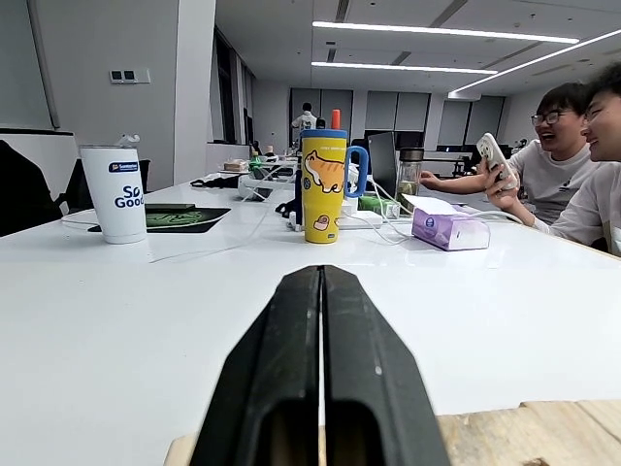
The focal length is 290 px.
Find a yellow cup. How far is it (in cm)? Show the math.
Location: (326, 155)
Endpoints: (334, 130), (334, 241)
Size in pixels = 241 - 130 = 111 px
Real size ≈ 20.0 cm
Depth = focal length * real size / size in pixels = 290 * 20.0 / 111 = 52.3 cm
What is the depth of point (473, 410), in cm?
20.2
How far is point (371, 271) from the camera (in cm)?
43.6
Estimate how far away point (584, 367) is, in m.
0.246
